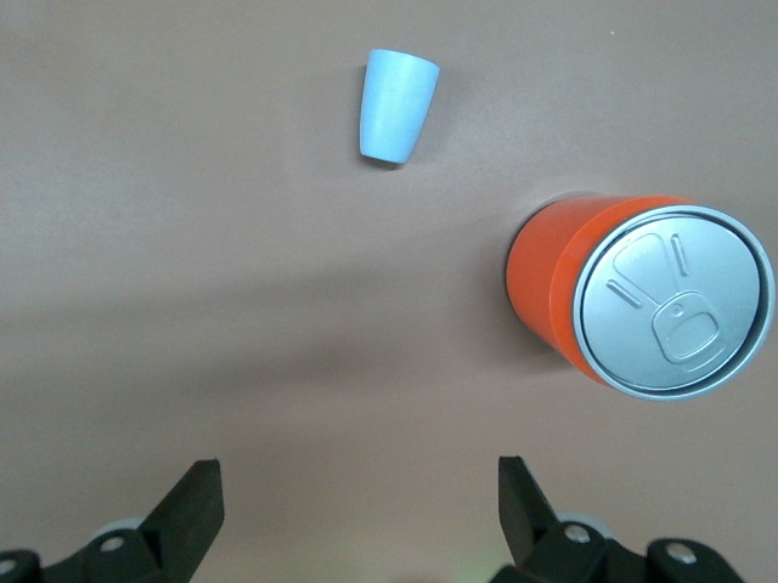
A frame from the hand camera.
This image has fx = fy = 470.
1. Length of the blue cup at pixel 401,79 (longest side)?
Approx. 4.3 inches.
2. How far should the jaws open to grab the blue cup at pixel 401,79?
Approx. 2.8 inches.
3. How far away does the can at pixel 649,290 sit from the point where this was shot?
Approx. 15.0 inches.
